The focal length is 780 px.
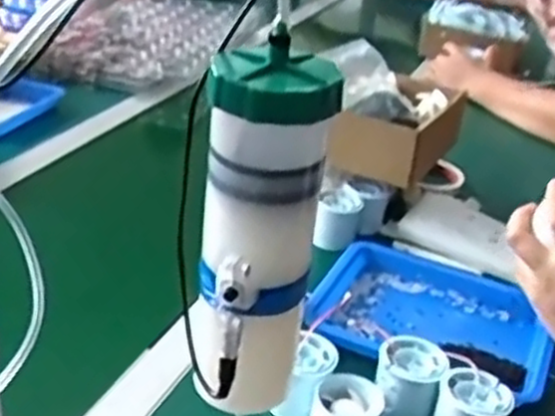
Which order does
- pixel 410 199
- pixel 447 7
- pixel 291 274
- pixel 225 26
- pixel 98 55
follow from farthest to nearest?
pixel 447 7, pixel 225 26, pixel 98 55, pixel 410 199, pixel 291 274

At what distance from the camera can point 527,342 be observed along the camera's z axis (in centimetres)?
75.1

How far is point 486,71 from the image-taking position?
1421 millimetres

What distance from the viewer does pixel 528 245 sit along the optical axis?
1.964 ft

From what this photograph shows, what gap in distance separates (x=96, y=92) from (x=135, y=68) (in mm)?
88

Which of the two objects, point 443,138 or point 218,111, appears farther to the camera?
point 443,138

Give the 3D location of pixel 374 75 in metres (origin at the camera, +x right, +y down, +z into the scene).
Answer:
(0.126, -0.173, 1.017)

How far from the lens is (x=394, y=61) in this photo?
2561mm

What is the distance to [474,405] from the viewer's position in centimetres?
60.6

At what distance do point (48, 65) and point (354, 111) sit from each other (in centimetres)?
63.8

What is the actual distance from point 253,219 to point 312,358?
306 millimetres

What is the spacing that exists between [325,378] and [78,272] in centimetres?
57.7

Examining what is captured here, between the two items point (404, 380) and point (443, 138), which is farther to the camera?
point (443, 138)

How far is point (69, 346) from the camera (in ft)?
3.664

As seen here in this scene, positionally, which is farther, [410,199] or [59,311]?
[59,311]

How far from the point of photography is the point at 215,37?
1.471 metres

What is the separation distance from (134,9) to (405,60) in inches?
44.62

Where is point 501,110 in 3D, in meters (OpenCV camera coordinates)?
(0.389, -0.169, 1.364)

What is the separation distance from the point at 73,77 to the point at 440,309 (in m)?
0.779

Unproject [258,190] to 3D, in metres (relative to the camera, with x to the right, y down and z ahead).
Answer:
(-0.009, -0.008, 0.353)

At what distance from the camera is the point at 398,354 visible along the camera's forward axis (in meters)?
0.656

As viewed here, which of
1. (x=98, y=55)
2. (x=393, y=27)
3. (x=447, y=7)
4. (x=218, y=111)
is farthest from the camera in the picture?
(x=393, y=27)

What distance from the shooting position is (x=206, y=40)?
1431mm
